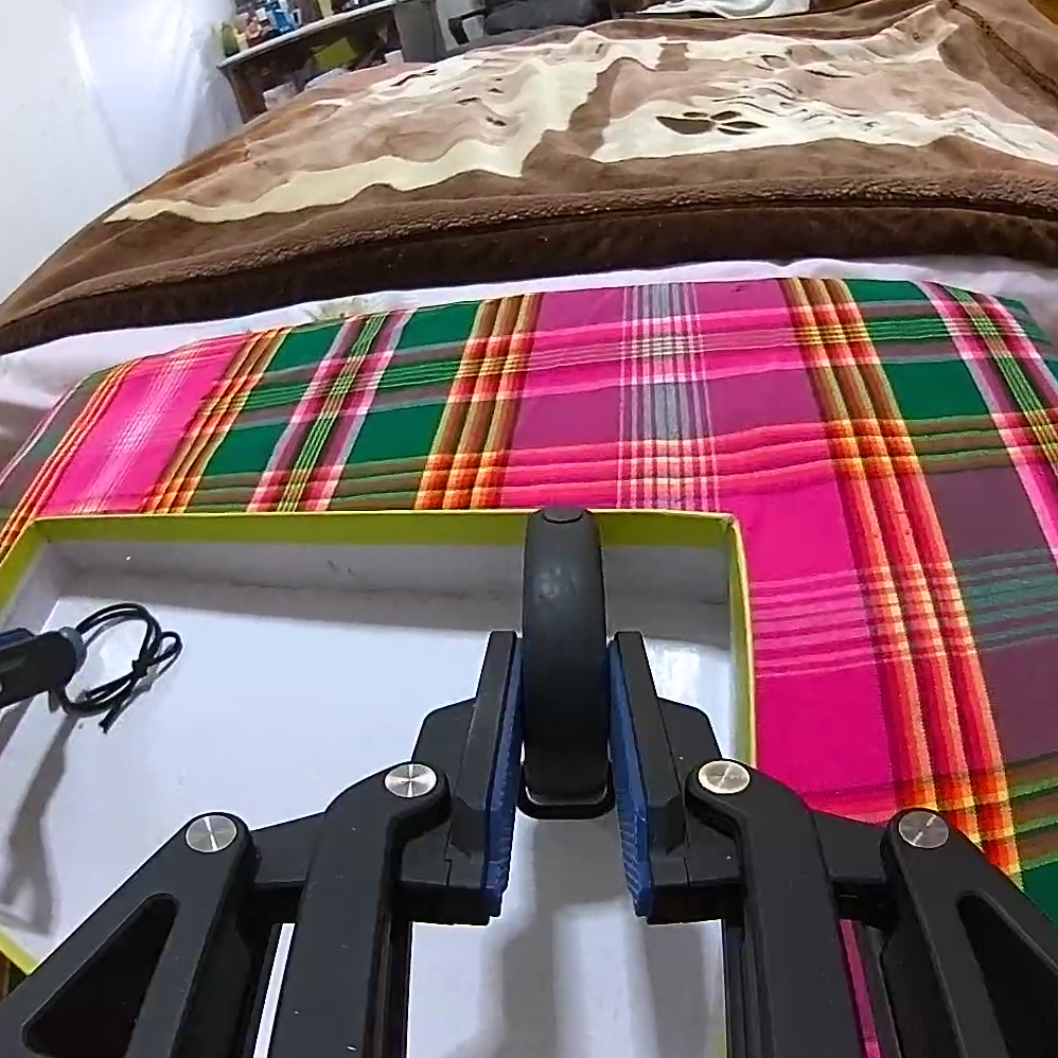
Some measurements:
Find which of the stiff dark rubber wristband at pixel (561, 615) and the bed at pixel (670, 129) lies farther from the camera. The bed is the more distant one.
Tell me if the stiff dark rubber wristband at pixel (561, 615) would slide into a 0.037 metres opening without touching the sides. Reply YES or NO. YES
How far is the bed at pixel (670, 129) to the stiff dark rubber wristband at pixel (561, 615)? It comes to 28.5 inches.
